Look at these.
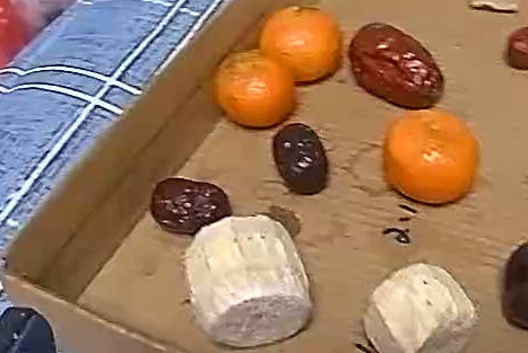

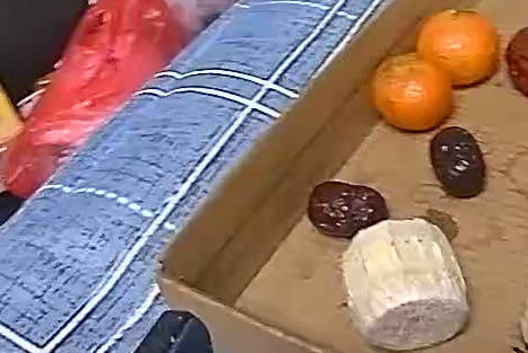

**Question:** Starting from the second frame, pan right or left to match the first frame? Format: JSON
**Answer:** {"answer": "right"}

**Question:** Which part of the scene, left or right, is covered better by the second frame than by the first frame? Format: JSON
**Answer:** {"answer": "left"}

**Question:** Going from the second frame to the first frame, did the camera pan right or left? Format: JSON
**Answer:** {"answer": "right"}

